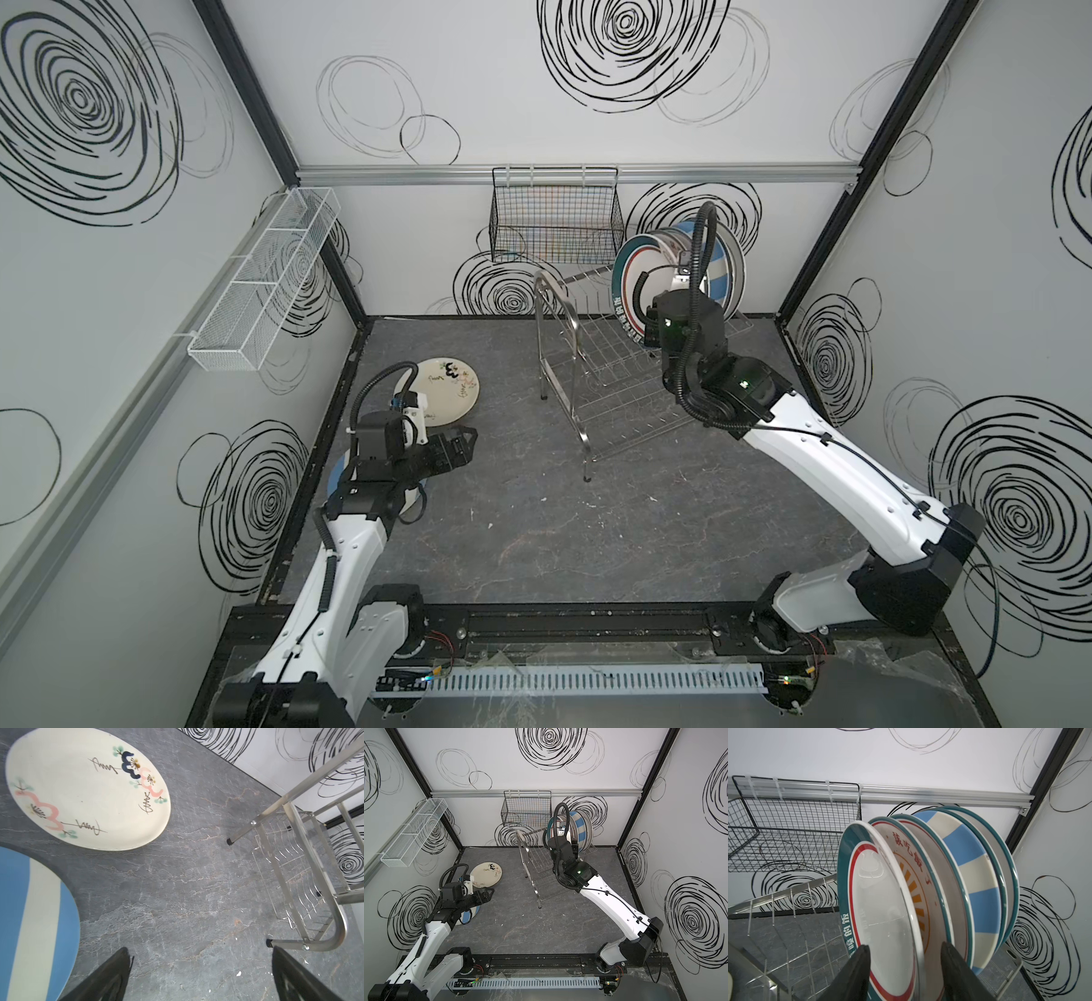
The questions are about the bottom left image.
Query: What is the remaining forward travel for the fingers to reach the cream flower plate at pixel (86, 787) in m?
Result: about 0.195m
Query: what's the in-plane offset to the cream flower plate at pixel (86, 787) from the tool tip's line
[m]
Result: left: 0.170m, up: 0.084m
